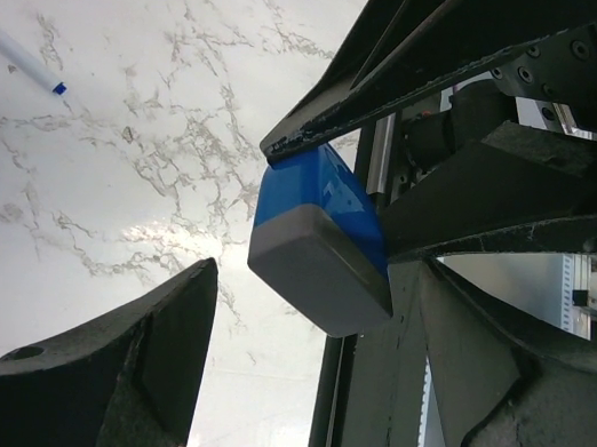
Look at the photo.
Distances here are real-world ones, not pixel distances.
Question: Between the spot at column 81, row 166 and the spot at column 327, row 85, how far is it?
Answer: Approximately 24.8 centimeters.

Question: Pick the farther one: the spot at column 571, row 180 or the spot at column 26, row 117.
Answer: The spot at column 26, row 117.

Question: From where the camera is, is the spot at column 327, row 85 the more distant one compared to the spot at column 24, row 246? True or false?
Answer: False.

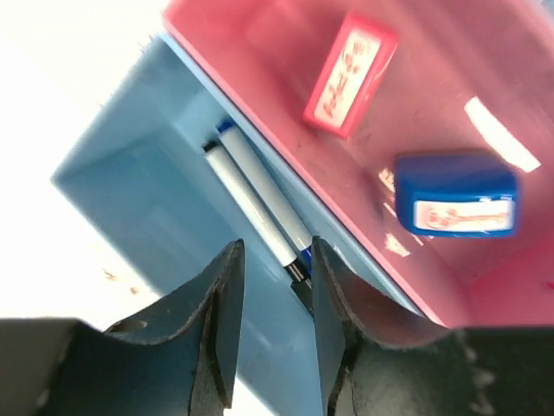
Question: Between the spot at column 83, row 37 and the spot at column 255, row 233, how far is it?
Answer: Approximately 13.3 centimeters.

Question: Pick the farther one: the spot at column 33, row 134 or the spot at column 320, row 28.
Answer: The spot at column 33, row 134.

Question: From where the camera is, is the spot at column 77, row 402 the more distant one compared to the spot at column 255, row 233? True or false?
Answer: False.

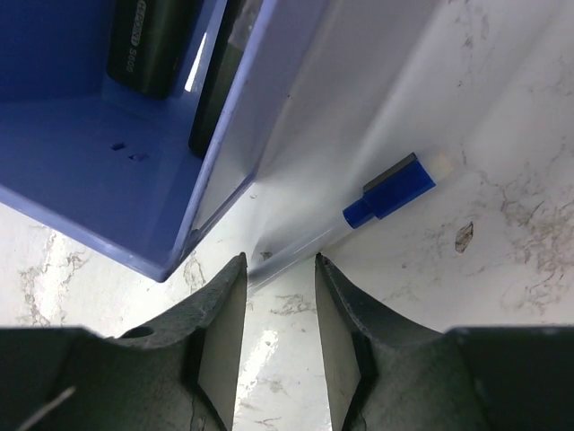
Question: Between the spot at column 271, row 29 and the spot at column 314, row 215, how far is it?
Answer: Approximately 9.1 centimeters.

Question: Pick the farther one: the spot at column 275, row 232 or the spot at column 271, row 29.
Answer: The spot at column 275, row 232.

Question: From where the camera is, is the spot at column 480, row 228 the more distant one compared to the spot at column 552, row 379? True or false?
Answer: True.

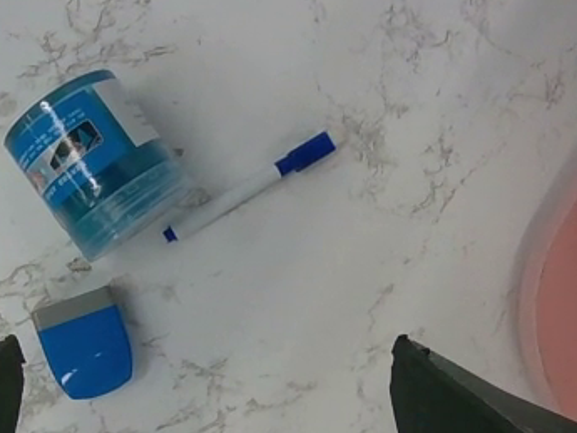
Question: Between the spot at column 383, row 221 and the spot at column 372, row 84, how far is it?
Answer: Approximately 7.9 centimeters.

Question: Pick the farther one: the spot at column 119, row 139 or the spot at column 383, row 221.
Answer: The spot at column 383, row 221.

